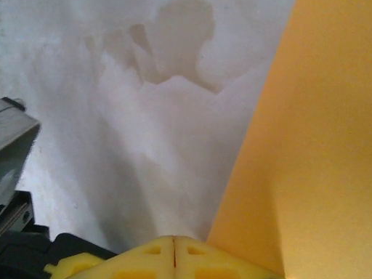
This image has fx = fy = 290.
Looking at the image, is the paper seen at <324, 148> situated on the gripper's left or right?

right

